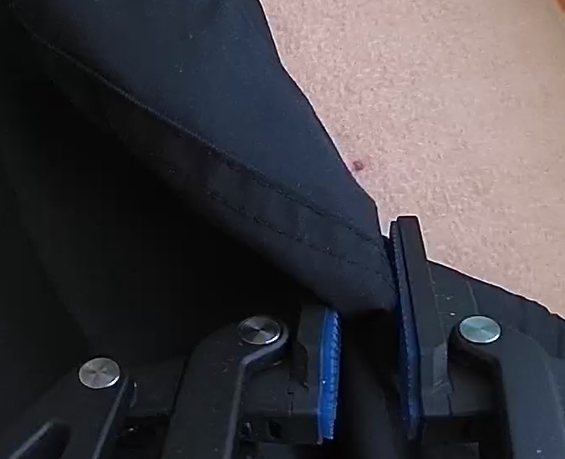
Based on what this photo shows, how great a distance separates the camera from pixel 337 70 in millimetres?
182

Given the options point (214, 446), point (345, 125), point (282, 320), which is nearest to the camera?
point (214, 446)

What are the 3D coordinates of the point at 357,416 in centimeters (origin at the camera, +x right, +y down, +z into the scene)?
(1.6, 4.6, 11.9)

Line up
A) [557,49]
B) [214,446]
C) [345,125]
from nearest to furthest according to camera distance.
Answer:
[214,446] → [345,125] → [557,49]

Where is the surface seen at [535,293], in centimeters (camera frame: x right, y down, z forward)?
(9.3, 2.8, 17.8)

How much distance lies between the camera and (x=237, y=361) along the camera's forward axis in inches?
3.16

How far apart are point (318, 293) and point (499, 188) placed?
11.9 cm

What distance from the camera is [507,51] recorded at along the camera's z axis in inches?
8.15

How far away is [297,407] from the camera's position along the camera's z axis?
7.5 cm

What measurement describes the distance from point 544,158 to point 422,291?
139mm

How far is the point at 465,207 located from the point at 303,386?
0.124 metres

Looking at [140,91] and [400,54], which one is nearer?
[140,91]

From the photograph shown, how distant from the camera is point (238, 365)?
79 millimetres

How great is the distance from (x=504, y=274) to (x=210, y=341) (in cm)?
13.0

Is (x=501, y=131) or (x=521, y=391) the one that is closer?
(x=521, y=391)

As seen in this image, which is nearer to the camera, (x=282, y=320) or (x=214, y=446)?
(x=214, y=446)

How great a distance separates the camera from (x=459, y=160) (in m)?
0.185

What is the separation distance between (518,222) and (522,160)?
2.8 cm

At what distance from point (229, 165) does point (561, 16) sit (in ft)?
0.726

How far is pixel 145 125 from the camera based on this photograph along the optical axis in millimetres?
101

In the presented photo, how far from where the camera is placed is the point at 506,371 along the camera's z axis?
0.233 ft

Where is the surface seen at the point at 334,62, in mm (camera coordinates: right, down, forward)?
(19, -62, 183)

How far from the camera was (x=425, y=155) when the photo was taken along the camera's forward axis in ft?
0.595
